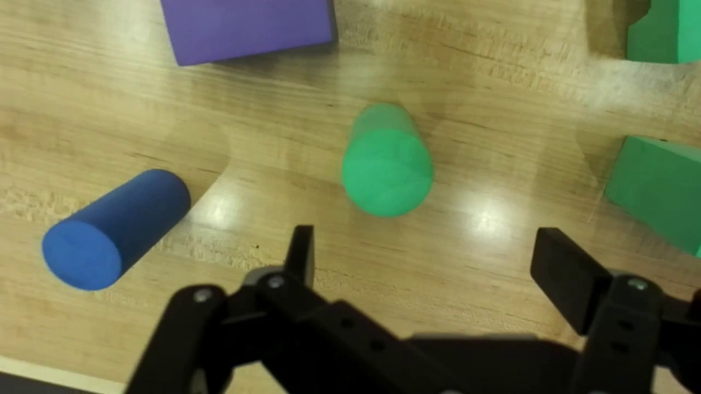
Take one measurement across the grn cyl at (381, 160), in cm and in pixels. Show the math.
True size ≈ 3.6 cm
Edges: (343, 160), (431, 160)
Size in the image = 431 − 343 = 88 px
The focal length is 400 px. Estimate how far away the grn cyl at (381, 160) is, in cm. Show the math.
Depth = focal length × true size ÷ size in the image = 400 × 3.6 ÷ 88 = 16.4 cm
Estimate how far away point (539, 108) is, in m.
0.23
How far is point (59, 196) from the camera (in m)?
0.27
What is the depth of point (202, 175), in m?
0.26
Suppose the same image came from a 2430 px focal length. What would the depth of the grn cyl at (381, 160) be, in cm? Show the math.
Depth = focal length × true size ÷ size in the image = 2430 × 3.6 ÷ 88 = 99.4 cm
